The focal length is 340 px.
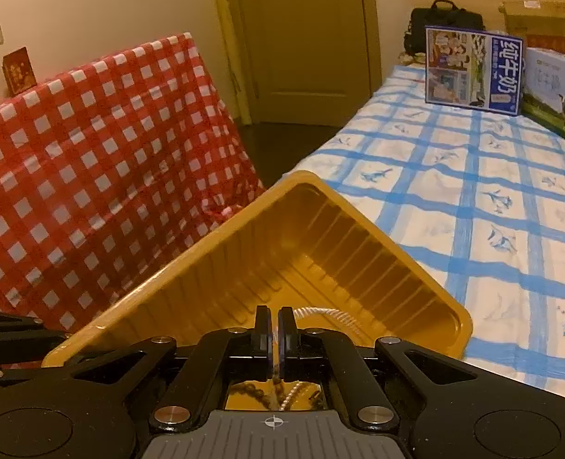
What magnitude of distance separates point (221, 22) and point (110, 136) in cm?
171.2

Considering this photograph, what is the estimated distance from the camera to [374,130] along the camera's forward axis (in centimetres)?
73.0

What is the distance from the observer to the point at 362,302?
1.048ft

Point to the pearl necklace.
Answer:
(323, 313)

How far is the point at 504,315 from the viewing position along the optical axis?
0.307m

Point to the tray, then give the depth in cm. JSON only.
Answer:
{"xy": [320, 245], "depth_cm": 32.2}

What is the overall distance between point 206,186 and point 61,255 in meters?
0.416

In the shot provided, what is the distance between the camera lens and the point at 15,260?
45.3 cm

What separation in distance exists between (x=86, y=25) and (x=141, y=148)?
1.098 m

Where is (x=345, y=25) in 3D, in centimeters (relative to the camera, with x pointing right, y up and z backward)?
(35.3, 111.4, -163.9)

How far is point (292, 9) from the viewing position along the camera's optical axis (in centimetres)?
172.4

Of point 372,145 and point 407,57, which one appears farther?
point 407,57

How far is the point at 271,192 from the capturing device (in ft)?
0.951

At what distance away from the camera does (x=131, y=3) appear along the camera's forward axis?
1.344m

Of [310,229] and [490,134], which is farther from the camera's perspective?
[490,134]

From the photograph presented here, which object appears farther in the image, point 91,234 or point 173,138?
point 173,138

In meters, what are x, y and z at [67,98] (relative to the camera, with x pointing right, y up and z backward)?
(-0.401, 0.247, -0.525)

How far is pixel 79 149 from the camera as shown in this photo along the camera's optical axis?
559 millimetres

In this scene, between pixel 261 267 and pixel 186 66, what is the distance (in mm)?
662
